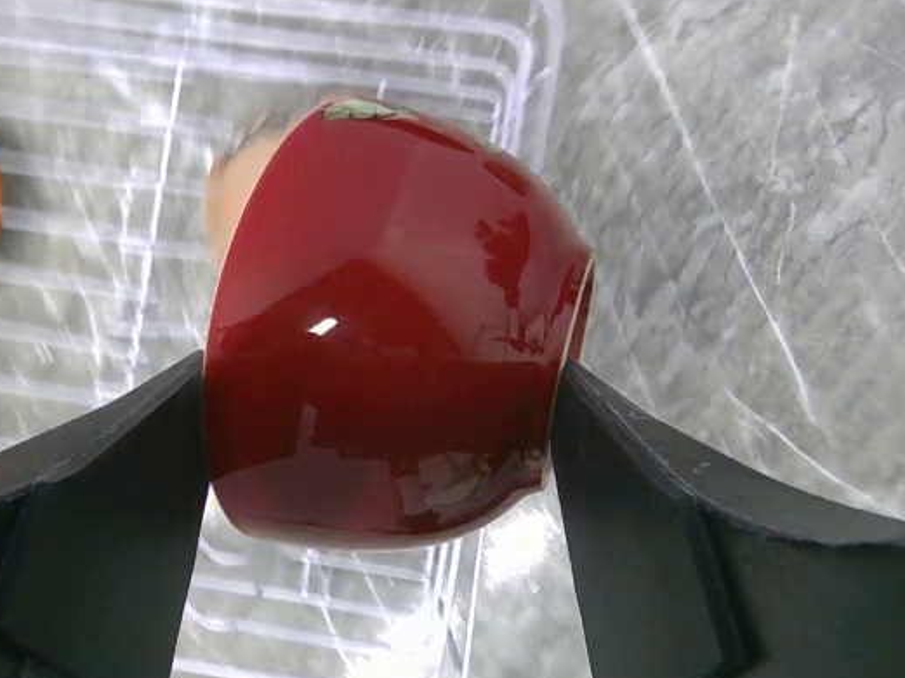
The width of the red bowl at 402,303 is 7 cm.
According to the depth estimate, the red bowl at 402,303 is 13 cm from the camera.
